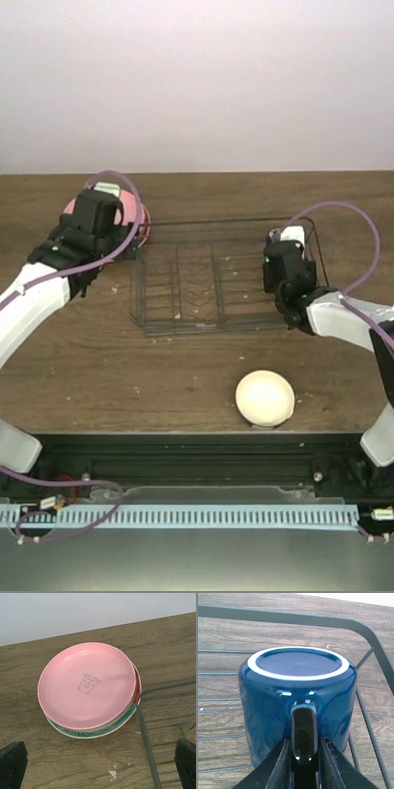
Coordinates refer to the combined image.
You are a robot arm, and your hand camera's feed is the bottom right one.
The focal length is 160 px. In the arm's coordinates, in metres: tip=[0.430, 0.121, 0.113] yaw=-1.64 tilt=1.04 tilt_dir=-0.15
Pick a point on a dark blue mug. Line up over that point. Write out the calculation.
Dark blue mug: pixel (275, 703)
Going straight down, the gripper lands at: (305, 748)
Offset right in the picture ~ -0.021 m
Offset up in the picture ~ 0.024 m
Picture right, in the arm's axes = (cos(yaw), sin(yaw)) = (cos(-1.64), sin(-1.64)) = (-0.069, -0.998)
Picture up, in the arm's axes = (-sin(yaw), cos(yaw)) = (0.998, -0.069)
Move = offset right * picture right + offset up * picture up = -0.021 * (-0.069, -0.998) + 0.024 * (0.998, -0.069) = (0.025, 0.019) m
Target = tip + move = (0.430, 0.121) + (0.025, 0.019) = (0.455, 0.140) m
Length of the move = sqrt(0.025**2 + 0.019**2) = 0.031 m
Lined up to begin with (within 0.02 m)? 0.031 >= 0.02, so no
